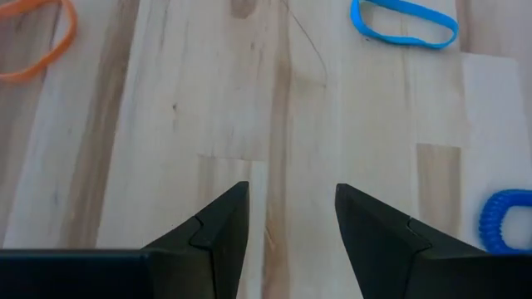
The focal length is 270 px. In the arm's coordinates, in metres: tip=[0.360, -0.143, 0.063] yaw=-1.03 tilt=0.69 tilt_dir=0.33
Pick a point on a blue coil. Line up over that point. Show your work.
Blue coil: at (516, 198)
Going straight down, the gripper lands at: (272, 210)
Offset right in the image ≈ 0.148 m
Offset up in the image ≈ 0.007 m
Image right, in the arm's axes = (cos(yaw), sin(yaw)) = (cos(-1.03), sin(-1.03)) = (0.515, -0.857)
Image up, in the arm's axes = (-sin(yaw), cos(yaw)) = (0.857, 0.515)
Move = offset right × image right + offset up × image up = 0.148 × (0.515, -0.857) + 0.007 × (0.857, 0.515) = (0.082, -0.123) m
Target = tip + move = (0.360, -0.143) + (0.082, -0.123) = (0.442, -0.266) m
Distance to move = √(0.082² + (-0.123)²) = 0.148 m
Lined up to begin with (within 0.02 m)? 0.148 ≥ 0.02, so no
